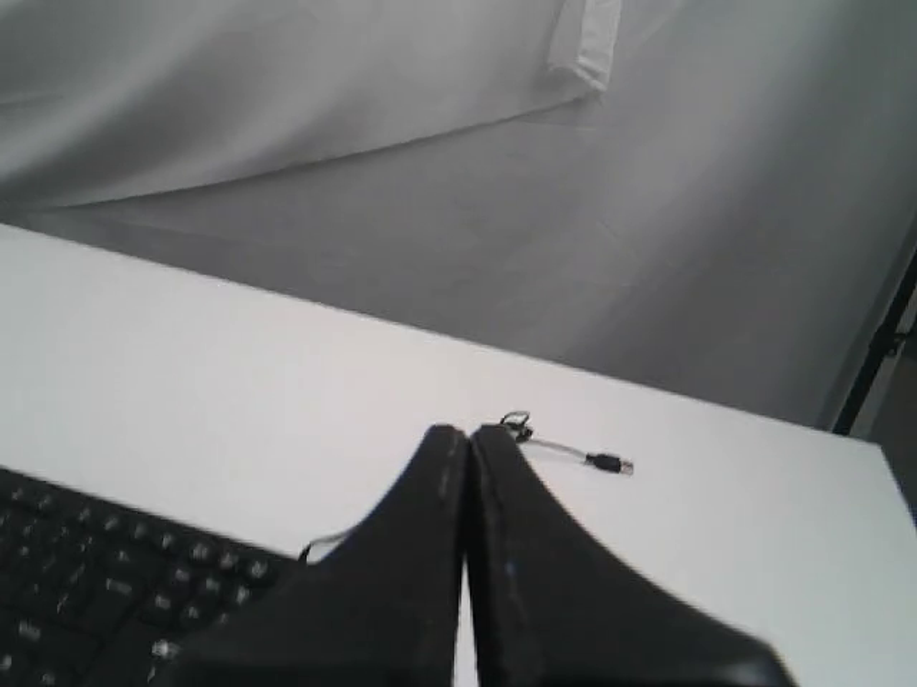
claw tip to the keyboard at 106,583 distance: 14.7in.
